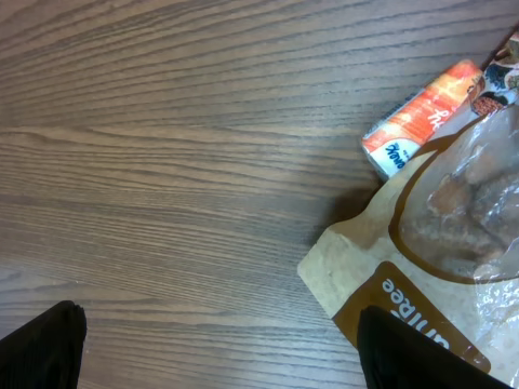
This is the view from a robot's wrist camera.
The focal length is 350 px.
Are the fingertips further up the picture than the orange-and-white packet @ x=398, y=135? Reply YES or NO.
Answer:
NO.
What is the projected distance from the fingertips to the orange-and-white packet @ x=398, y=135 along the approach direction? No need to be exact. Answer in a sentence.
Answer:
The gripper's remaining advance to be level with the orange-and-white packet @ x=398, y=135 is 14 cm.
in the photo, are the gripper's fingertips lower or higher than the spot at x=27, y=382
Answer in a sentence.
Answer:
The gripper's fingertips are higher in the photo.
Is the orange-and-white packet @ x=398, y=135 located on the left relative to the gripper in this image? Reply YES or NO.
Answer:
NO
